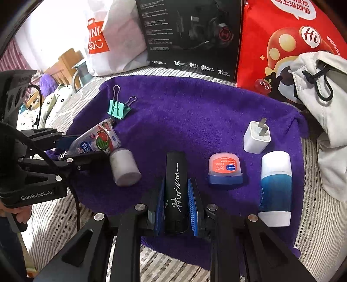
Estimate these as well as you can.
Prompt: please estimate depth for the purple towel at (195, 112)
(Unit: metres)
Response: ~0.187m

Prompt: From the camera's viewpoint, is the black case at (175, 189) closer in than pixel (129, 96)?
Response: yes

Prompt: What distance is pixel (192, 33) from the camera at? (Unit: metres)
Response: ~0.177m

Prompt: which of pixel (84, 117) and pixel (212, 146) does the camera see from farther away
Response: pixel (84, 117)

